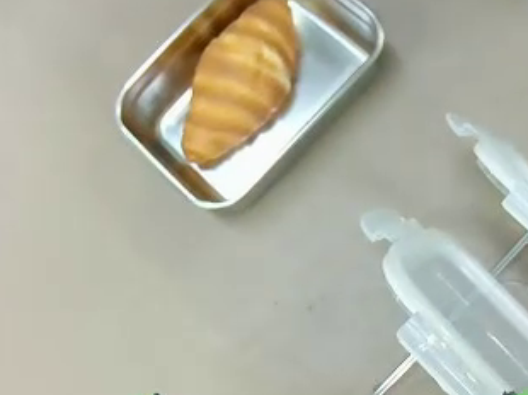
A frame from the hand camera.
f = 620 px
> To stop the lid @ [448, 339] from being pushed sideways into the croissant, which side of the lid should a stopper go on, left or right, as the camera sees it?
Left.
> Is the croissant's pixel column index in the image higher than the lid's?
No.
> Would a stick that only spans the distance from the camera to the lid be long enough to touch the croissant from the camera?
No.
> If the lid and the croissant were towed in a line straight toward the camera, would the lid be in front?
Yes.
